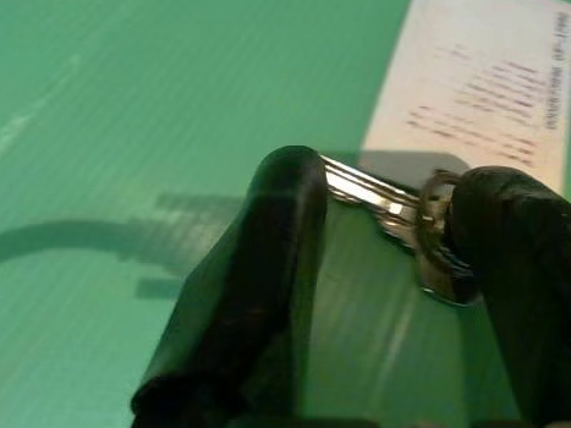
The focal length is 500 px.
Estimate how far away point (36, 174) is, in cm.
11.1
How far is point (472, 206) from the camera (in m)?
0.095
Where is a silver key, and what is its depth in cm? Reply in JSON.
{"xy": [408, 217], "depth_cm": 11.1}
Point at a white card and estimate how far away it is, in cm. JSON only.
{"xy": [476, 91], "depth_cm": 13.3}
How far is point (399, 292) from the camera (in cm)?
10.7
